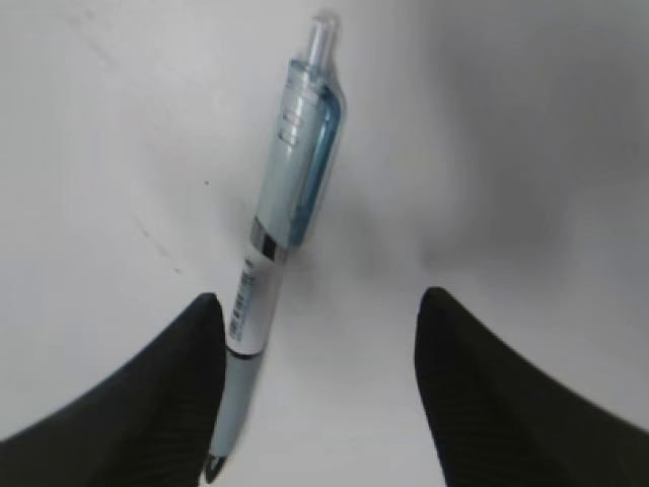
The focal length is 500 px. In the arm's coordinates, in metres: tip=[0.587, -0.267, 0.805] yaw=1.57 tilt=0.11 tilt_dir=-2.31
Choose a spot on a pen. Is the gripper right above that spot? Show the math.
Pen: at (307, 132)
Spot straight below the gripper: (327, 282)
Offset right in the picture ≈ -0.005 m
Offset up in the picture ≈ 0.045 m
Picture right, in the arm's axes = (cos(yaw), sin(yaw)) = (cos(1.57), sin(1.57)) = (0.001, 1.000)
Picture up, in the arm's axes = (-sin(yaw), cos(yaw)) = (-1.000, 0.001)
Move = offset right × picture right + offset up × picture up = -0.005 × (0.001, 1.000) + 0.045 × (-1.000, 0.001) = (-0.045, -0.005) m
Target = tip + move = (0.587, -0.267) + (-0.045, -0.005) = (0.542, -0.272) m
Length of the move = √((-0.045)² + (-0.005)²) = 0.045 m
Lined up (within 0.02 m)? 0.045 ≥ 0.02, so no
